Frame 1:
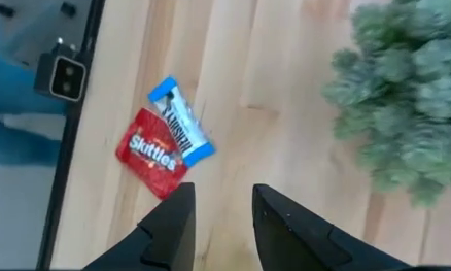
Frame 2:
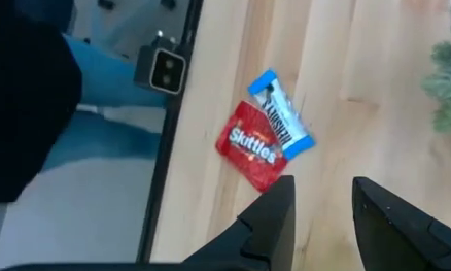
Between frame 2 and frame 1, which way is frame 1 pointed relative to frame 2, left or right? right
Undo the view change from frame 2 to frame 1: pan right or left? left
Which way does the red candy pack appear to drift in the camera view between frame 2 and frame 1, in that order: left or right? left
